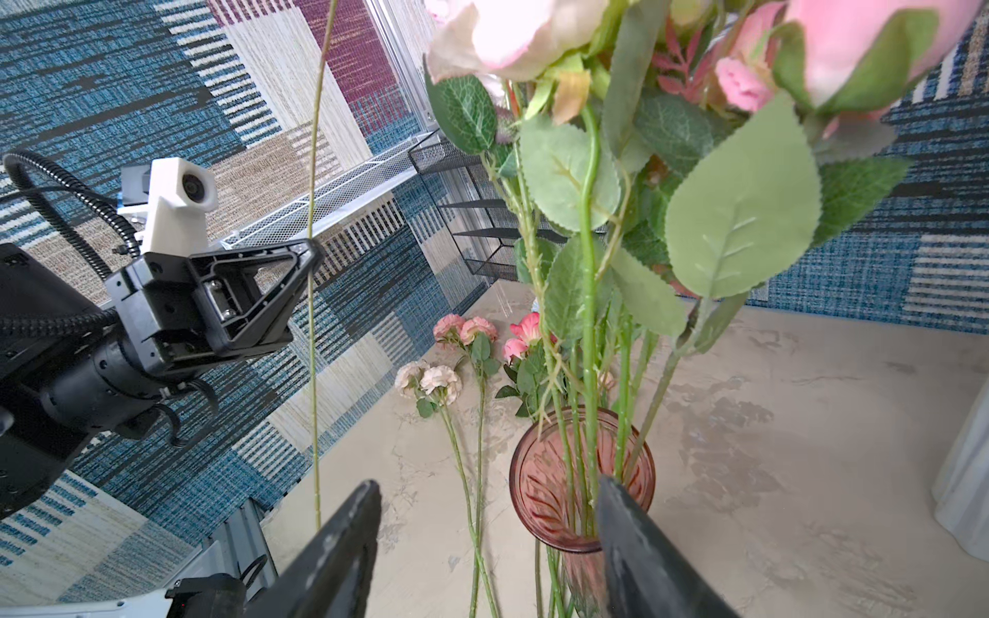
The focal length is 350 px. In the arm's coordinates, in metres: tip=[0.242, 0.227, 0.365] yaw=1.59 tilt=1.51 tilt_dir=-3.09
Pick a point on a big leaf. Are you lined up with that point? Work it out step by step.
Big leaf: pixel (743, 213)
Where the gripper would land if lowered straight down: below the image
Error right in the image ≈ 0.101 m
Error up in the image ≈ 0.061 m
Image right, in the arm's axes = (cos(yaw), sin(yaw)) = (cos(1.59), sin(1.59)) = (-0.019, 1.000)
Image up, in the arm's axes = (-sin(yaw), cos(yaw)) = (-1.000, -0.019)
Move = error right × image right + error up × image up = 0.101 × (-0.019, 1.000) + 0.061 × (-1.000, -0.019) = (-0.063, 0.100) m
New position = tip + move = (0.242, 0.227) + (-0.063, 0.100) = (0.179, 0.327) m
Length of the move = √((-0.063)² + 0.100²) = 0.118 m
Lined up (within 0.02 m)? 0.118 ≥ 0.02, so no
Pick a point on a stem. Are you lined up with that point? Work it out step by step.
Stem: pixel (479, 556)
Where the gripper would land if lowered straight down: below the image
Error right in the image ≈ -0.155 m
Error up in the image ≈ 0.168 m
Image right, in the arm's axes = (cos(yaw), sin(yaw)) = (cos(1.59), sin(1.59)) = (-0.019, 1.000)
Image up, in the arm's axes = (-sin(yaw), cos(yaw)) = (-1.000, -0.019)
Move = error right × image right + error up × image up = -0.155 × (-0.019, 1.000) + 0.168 × (-1.000, -0.019) = (-0.165, -0.158) m
New position = tip + move = (0.242, 0.227) + (-0.165, -0.158) = (0.077, 0.069) m
Length of the move = √((-0.165)² + (-0.158)²) = 0.228 m
Lined up (within 0.02 m)? 0.228 ≥ 0.02, so no
